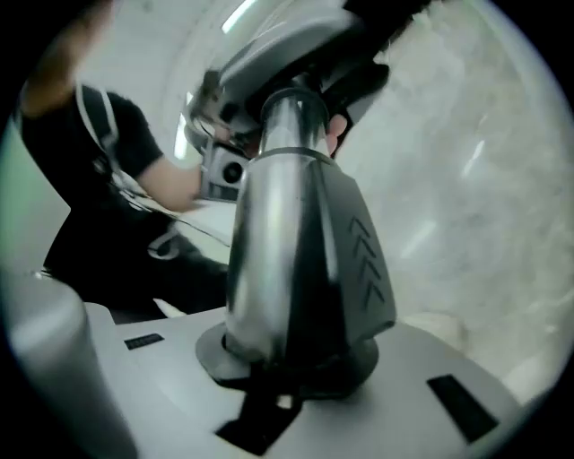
Operator: Now find how far the spot at [402, 149] is from the spot at [401, 263].
A. 28.9 cm
B. 15.4 cm
C. 101.5 cm
D. 54.2 cm
Robot: D
Operator: Where along the depth axis is the spot at [388, 148], counting from the camera?
A. 82.6 cm
B. 57.7 cm
Robot: B
Operator: What depth would a depth sensor at the camera report for the spot at [399, 220]?
A. 140.2 cm
B. 75.6 cm
C. 40.8 cm
Robot: C
Operator: camera to the spot at [401, 263] distance pls
A. 71.6 cm
B. 7.9 cm
C. 16.5 cm
D. 34.4 cm
Robot: D
Operator: The spot at [408, 170] and the spot at [388, 220]: distance?
A. 76.8 cm
B. 22.5 cm
C. 41.6 cm
Robot: B
Operator: Hey, which is nearer the camera, the spot at [388, 220] or the spot at [402, 288]?
A. the spot at [402, 288]
B. the spot at [388, 220]
Robot: A
